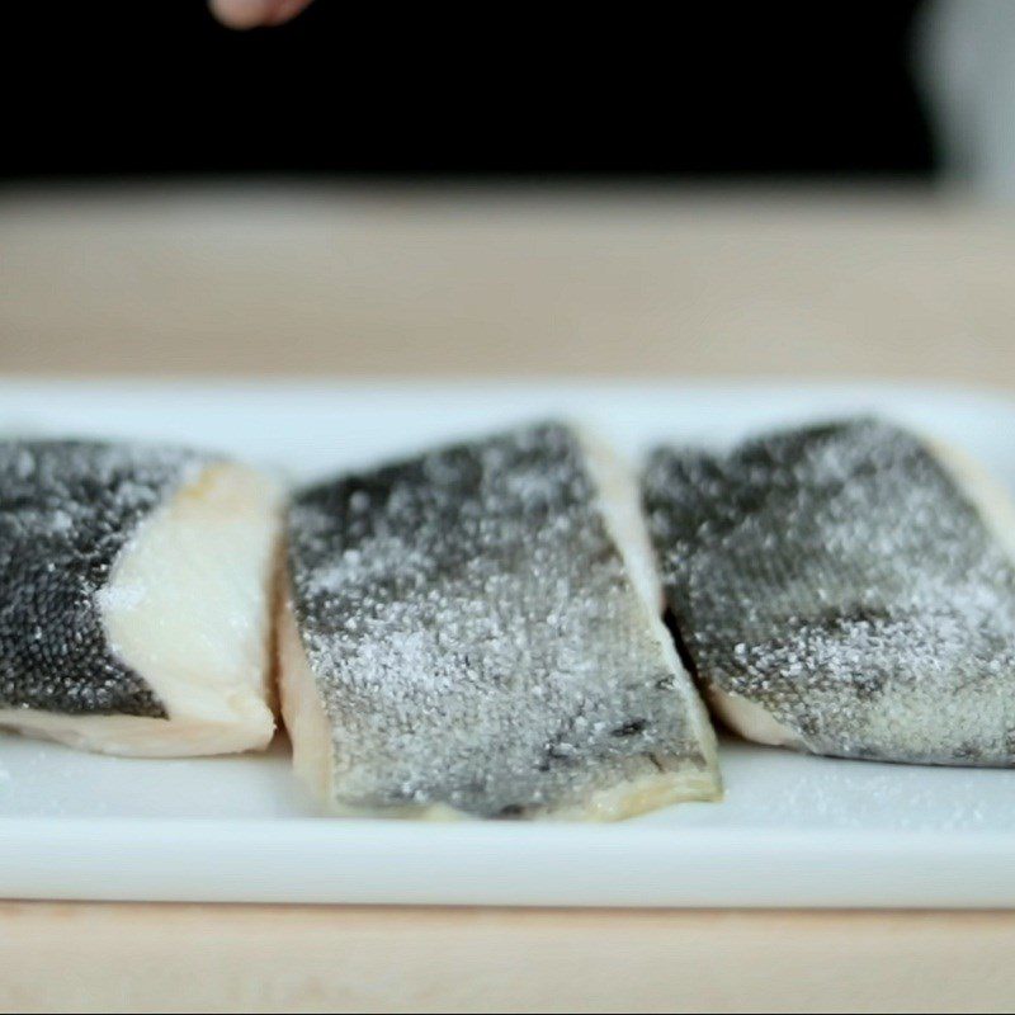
Q1. How far back from the lens is the fish fillet seen at 485,641 (mm)?
A1. 336

Q2. Is pixel 405,574 less than 610 millimetres out from the lens? Answer yes or no.
A2. yes

Q3. Find the distance between the fish fillet seen at 485,641 and pixel 769,599. Report lengths in mm.
A3. 50

Q4. depth of pixel 769,599
Report lengths in mm.
A4. 346

Q5. Report the depth value at pixel 782,661. Report lengths in mm.
A5. 335

